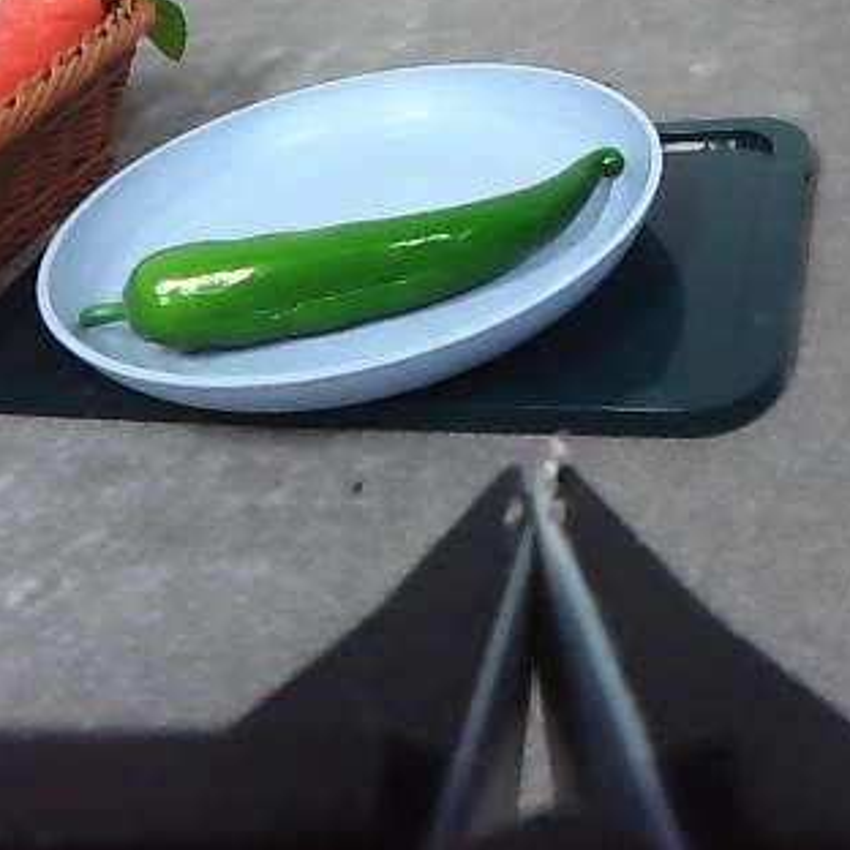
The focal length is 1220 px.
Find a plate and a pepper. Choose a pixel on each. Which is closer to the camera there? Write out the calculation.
Plate: at (426, 134), depth ≈ 45.7 cm
Pepper: at (311, 279), depth ≈ 35.8 cm
Depths: 35.8 < 45.7
Closer: pepper
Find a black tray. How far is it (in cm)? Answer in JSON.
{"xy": [674, 347], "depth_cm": 34.5}
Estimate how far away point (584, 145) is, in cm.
41.4
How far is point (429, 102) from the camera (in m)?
0.462
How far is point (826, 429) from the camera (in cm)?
31.1
